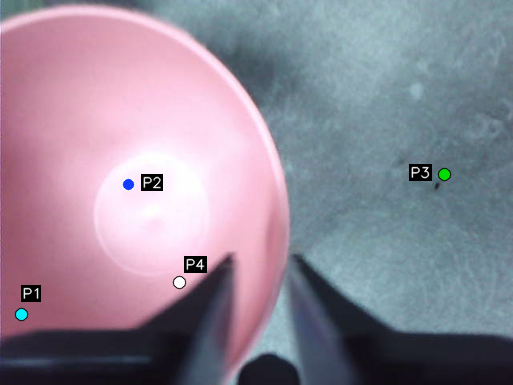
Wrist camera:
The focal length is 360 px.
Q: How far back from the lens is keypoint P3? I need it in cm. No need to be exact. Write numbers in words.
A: Twenty-one centimetres
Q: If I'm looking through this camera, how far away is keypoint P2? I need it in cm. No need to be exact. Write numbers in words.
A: Nineteen centimetres
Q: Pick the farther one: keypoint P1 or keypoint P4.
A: Keypoint P4
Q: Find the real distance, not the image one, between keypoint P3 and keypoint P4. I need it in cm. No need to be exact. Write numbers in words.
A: Sixteen centimetres
